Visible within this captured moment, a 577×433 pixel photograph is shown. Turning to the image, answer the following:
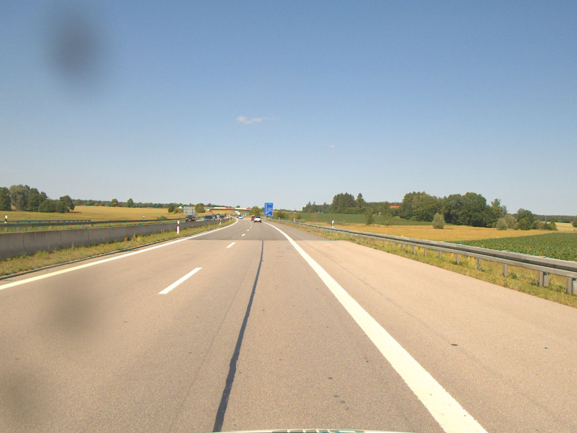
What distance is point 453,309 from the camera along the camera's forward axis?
1002 centimetres

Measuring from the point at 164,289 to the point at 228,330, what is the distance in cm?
468

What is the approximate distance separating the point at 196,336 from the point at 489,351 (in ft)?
11.9

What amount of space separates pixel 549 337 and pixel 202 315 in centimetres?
504

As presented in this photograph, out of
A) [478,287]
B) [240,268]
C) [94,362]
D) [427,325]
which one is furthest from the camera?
[240,268]

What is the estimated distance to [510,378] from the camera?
18.8ft

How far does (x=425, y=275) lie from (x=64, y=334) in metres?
10.7

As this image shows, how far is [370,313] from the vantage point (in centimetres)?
947

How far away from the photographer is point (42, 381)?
5458mm

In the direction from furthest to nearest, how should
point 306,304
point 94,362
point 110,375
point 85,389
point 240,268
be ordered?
point 240,268 → point 306,304 → point 94,362 → point 110,375 → point 85,389

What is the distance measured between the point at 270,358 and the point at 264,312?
9.99 feet

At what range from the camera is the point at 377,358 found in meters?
6.50

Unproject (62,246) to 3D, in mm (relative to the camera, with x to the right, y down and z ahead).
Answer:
(-8743, 1120, 22544)

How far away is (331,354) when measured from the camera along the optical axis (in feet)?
21.8

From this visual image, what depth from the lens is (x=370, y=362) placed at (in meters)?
6.22

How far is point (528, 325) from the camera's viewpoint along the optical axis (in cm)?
856

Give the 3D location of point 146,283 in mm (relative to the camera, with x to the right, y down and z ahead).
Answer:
(-3307, 1504, 13622)

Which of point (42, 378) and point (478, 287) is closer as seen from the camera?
point (42, 378)

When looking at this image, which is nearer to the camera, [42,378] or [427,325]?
[42,378]

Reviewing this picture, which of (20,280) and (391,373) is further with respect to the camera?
(20,280)

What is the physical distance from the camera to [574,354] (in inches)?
266

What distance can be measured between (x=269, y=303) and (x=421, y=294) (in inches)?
138

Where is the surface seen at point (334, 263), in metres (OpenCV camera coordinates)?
(1.58, 1.52, 19.98)
